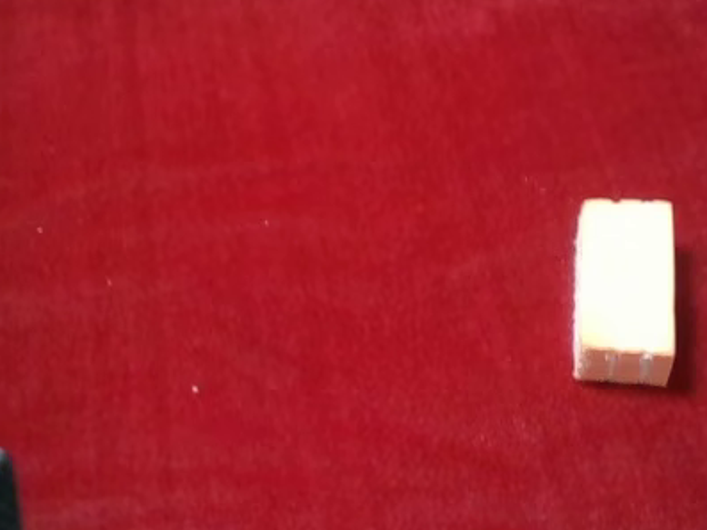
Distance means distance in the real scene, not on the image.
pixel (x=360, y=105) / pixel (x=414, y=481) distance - 17.8 cm.
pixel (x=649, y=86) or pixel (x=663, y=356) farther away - Pixel (x=649, y=86).
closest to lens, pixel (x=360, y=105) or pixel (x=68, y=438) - Pixel (x=68, y=438).
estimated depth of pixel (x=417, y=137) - 47.4 cm.
